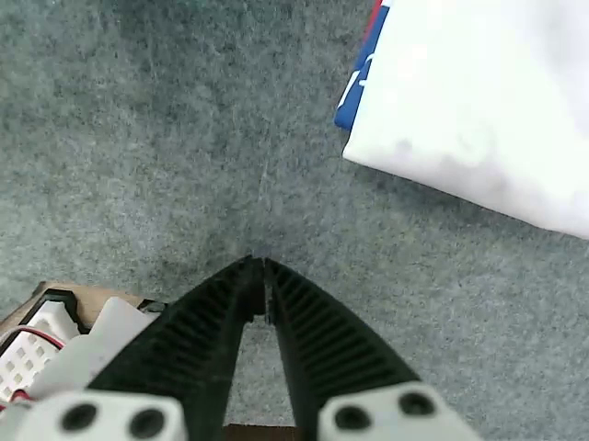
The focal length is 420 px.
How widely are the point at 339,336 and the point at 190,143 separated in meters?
0.162

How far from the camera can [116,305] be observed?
0.214 m

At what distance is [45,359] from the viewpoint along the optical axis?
232mm

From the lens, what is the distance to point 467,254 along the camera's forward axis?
0.279 m

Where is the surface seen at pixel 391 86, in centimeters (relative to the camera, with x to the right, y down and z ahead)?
(4.8, -6.1, 19.8)

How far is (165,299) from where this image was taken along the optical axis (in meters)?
0.250

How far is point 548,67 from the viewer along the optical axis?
0.610ft

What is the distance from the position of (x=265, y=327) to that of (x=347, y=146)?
0.130m

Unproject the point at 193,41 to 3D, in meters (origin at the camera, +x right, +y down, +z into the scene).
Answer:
(-0.049, -0.090, 0.217)

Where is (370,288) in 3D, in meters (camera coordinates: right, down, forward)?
(0.053, 0.048, 0.274)

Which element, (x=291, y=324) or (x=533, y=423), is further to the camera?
(x=533, y=423)

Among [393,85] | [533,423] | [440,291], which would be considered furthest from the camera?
[533,423]

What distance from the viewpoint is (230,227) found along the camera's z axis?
24.7 cm

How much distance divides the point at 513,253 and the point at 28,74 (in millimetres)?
307

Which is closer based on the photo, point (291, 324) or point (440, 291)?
point (291, 324)

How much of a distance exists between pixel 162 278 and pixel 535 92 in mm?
215

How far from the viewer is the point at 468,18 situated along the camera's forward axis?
0.614 feet

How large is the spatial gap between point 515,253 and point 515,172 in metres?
0.113

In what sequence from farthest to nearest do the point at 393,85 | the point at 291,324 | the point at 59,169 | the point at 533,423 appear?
1. the point at 533,423
2. the point at 59,169
3. the point at 393,85
4. the point at 291,324

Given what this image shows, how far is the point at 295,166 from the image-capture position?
0.244 meters

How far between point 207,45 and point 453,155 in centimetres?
13.5

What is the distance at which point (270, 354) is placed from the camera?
27.5 cm
